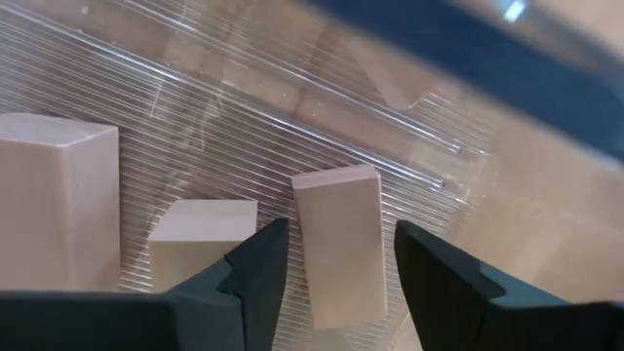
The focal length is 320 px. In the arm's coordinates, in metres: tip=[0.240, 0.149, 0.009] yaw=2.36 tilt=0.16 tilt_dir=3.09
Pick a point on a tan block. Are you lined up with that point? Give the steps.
Tan block: pixel (339, 243)
Going straight down, the gripper lands at: (344, 233)
Offset right in the picture: about -0.002 m
Offset up in the picture: about -0.002 m
Picture right, in the arm's axes = (cos(yaw), sin(yaw)) = (cos(2.36), sin(2.36)) = (-0.710, 0.704)
Picture up, in the arm's axes = (-sin(yaw), cos(yaw)) = (-0.704, -0.710)
Move = offset right * picture right + offset up * picture up = -0.002 * (-0.710, 0.704) + (-0.002) * (-0.704, -0.710) = (0.003, 0.000) m
Target = tip + move = (0.240, 0.149) + (0.003, 0.000) = (0.243, 0.149) m
Distance to move = sqrt(0.003^2 + 0.000^2) = 0.003 m
Lined up (within 0.02 m)? 0.003 < 0.02, so yes
